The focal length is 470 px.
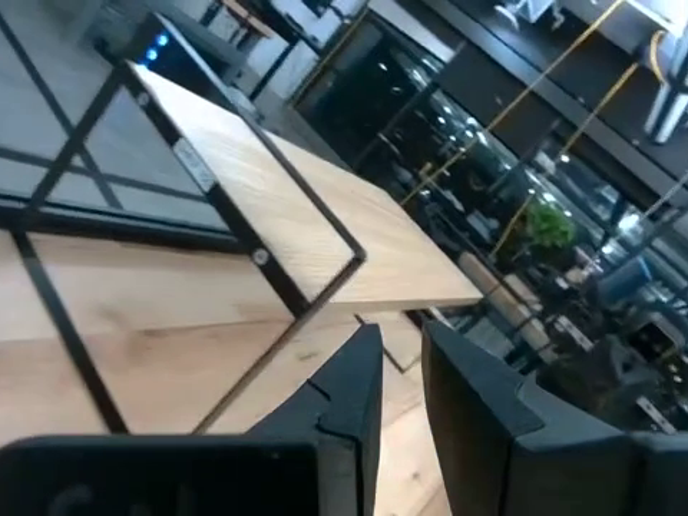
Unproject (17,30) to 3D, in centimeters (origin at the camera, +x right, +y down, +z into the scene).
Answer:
(-188.2, -131.2, 272.0)

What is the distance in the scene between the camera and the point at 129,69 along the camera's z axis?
0.28 meters

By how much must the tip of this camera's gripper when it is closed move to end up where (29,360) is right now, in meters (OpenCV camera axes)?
(-0.191, 0.038, 0.155)

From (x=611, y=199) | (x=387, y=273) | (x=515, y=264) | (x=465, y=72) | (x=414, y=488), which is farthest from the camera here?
(x=465, y=72)

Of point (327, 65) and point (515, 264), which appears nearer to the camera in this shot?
point (515, 264)

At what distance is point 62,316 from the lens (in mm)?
302

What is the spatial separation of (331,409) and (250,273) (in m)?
0.47

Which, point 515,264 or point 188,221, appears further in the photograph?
point 515,264

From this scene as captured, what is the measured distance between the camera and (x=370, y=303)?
27.5cm

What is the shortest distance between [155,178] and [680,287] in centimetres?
347.9

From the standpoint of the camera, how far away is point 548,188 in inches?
140.43

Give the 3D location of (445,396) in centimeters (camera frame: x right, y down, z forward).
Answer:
(1.8, 2.5, 8.3)

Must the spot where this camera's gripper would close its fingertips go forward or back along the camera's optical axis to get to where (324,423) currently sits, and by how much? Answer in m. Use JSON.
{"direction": "back", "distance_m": 0.049}

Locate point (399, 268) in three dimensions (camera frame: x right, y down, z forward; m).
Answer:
(0.045, 0.009, 0.375)

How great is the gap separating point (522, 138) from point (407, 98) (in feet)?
3.25

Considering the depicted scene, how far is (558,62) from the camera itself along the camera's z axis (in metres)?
3.55

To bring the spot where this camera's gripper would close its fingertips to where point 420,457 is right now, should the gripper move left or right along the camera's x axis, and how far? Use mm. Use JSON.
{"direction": "right", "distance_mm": 67}

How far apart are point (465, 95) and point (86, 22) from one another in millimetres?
2812

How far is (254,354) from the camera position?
41.6 cm

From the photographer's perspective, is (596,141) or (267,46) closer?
(596,141)

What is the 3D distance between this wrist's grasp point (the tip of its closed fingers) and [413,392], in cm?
50.9

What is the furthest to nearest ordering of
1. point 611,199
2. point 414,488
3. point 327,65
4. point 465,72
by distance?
point 327,65 > point 465,72 > point 611,199 > point 414,488

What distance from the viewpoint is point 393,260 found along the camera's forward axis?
0.38 metres

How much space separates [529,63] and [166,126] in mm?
3975

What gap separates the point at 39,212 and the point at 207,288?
0.507 feet

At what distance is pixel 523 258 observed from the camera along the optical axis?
81.68 inches

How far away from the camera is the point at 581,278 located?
6.500ft
